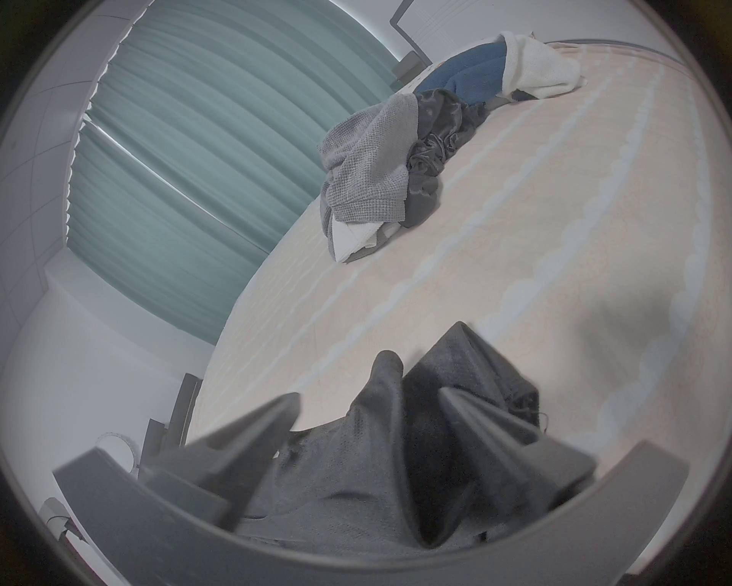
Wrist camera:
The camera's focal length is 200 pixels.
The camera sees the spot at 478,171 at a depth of 0.172 meters.
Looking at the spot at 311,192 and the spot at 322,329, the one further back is the spot at 311,192.
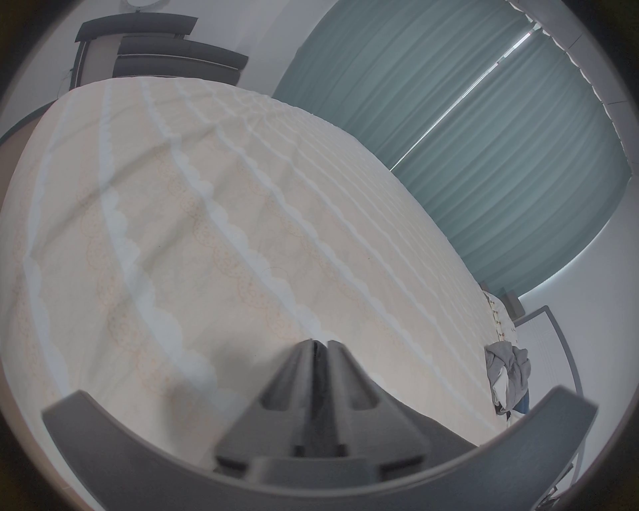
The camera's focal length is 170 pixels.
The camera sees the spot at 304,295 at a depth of 0.137 meters.
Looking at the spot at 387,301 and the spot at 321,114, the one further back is the spot at 321,114.
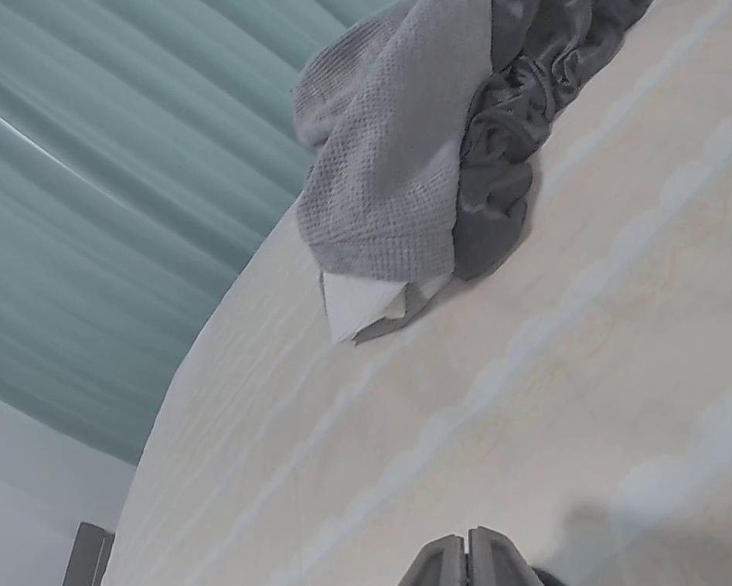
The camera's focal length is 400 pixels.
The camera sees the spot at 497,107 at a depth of 0.216 meters.
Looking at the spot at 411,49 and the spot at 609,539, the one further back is the spot at 411,49.
